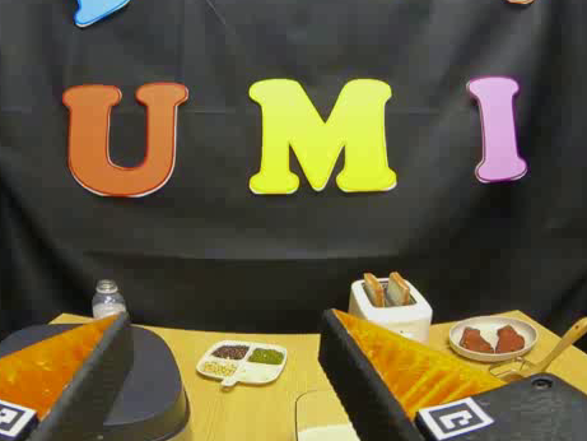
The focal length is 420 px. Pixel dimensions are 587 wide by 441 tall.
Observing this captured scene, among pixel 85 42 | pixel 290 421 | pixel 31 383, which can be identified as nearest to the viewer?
pixel 31 383

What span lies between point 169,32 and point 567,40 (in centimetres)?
102.5

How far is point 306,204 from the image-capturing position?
907mm

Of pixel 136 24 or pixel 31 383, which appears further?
pixel 136 24

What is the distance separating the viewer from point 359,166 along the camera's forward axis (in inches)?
35.54

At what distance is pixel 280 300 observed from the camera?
0.94 m

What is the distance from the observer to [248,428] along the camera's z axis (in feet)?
1.78

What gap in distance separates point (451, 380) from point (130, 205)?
0.87 m

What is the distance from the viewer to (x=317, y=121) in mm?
880

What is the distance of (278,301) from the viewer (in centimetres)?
94.2

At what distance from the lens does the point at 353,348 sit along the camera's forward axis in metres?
0.12

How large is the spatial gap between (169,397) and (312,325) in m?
0.63

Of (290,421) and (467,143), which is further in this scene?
(467,143)

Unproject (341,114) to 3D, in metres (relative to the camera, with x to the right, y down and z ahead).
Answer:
(0.113, -0.267, 0.883)

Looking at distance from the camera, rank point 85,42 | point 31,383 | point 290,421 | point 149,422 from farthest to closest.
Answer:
point 85,42
point 290,421
point 149,422
point 31,383

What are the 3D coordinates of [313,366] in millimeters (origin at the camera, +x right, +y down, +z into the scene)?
(46, 324, 746)

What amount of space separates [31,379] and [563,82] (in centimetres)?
112.8

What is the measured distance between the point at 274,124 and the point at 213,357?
1.888 feet

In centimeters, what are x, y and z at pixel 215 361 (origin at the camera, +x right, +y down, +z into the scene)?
(-14.0, 31.7, 74.3)

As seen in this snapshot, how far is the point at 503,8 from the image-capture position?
819 mm

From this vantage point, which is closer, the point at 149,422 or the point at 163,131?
the point at 149,422

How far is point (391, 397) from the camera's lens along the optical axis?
8.9cm

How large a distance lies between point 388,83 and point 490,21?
349mm
